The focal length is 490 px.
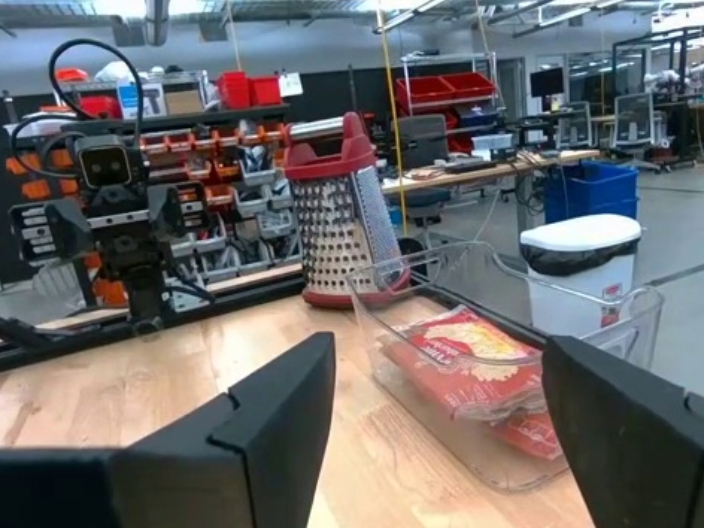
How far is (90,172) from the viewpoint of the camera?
53.8 cm

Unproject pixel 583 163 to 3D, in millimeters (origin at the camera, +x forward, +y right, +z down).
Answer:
(3018, 1505, -653)

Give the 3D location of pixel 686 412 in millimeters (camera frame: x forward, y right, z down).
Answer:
(64, 47, 21)

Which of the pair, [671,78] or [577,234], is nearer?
[577,234]

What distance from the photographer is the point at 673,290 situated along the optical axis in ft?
8.337

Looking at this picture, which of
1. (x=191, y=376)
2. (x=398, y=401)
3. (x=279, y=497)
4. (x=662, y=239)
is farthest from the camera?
(x=662, y=239)

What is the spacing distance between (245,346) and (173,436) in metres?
0.570

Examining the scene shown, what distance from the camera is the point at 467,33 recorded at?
17.021 feet

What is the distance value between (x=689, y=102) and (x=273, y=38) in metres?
4.548

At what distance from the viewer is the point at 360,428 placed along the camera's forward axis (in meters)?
0.413

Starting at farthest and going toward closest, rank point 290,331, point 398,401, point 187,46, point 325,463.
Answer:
point 187,46
point 290,331
point 398,401
point 325,463

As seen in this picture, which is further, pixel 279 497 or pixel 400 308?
pixel 400 308

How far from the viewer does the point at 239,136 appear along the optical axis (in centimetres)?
223.1

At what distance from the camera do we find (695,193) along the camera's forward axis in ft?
14.459

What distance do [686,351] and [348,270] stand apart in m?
1.978

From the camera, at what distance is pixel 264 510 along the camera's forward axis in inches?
2.59

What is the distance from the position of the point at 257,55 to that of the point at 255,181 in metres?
3.232

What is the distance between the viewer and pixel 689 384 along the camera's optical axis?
174.2 centimetres

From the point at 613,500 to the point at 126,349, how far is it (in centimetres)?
68.9

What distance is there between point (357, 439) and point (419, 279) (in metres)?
0.340

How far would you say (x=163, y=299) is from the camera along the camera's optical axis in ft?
2.375

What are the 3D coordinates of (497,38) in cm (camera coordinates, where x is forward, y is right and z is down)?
(516.8, 159.3, -247.1)

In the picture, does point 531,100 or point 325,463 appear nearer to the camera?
point 325,463
